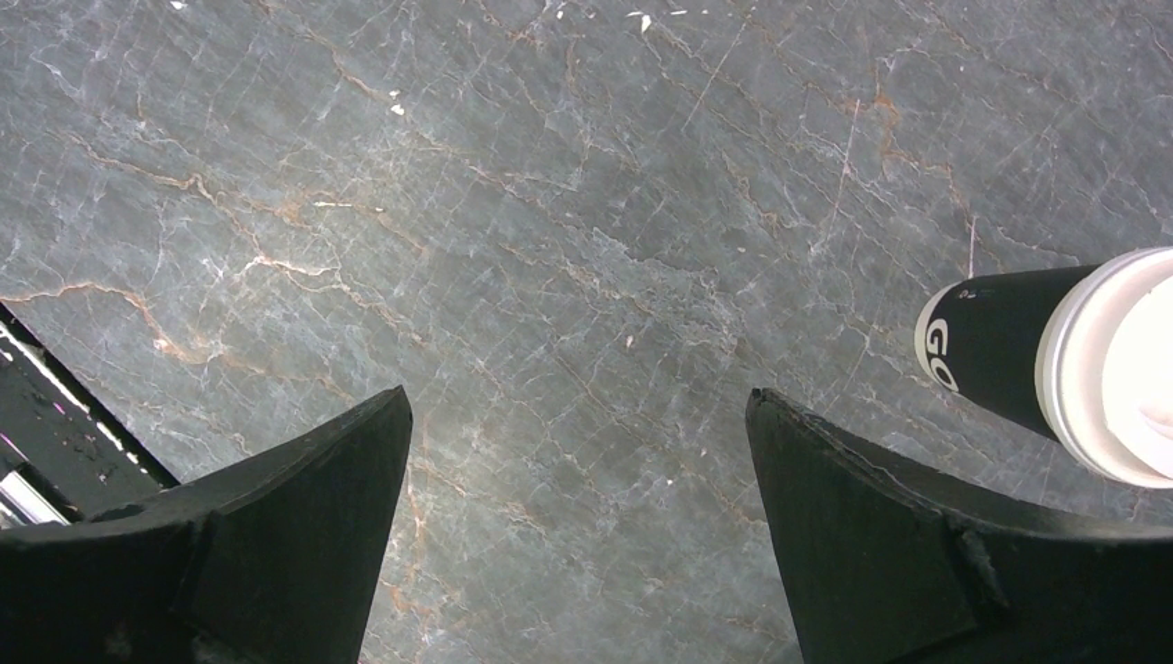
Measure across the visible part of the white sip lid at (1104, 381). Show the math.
Real size ≈ 7.7 cm
Edges: (1104, 264), (1104, 473)
Size in the image = 473 − 264 = 209 px
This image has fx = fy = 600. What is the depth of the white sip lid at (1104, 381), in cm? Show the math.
Distance from the camera = focal length × real size ÷ size in the image = 600 × 7.7 ÷ 209 = 22.1 cm
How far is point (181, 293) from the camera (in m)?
0.294
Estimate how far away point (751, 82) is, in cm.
30.2
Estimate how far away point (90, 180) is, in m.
0.285
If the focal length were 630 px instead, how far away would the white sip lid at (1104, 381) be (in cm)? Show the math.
Distance from the camera = focal length × real size ÷ size in the image = 630 × 7.7 ÷ 209 = 23.2 cm
